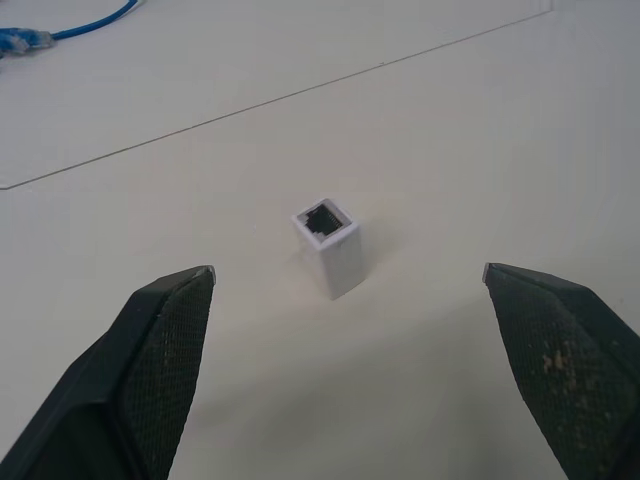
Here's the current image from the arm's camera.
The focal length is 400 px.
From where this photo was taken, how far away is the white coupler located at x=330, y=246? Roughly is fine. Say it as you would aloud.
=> thirteen centimetres
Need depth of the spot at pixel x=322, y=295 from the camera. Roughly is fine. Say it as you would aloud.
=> sixteen centimetres
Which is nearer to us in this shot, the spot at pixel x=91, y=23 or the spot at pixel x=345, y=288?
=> the spot at pixel x=345, y=288
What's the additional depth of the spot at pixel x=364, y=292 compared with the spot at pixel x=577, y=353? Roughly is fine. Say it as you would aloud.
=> nine centimetres
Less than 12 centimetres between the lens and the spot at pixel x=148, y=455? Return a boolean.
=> true
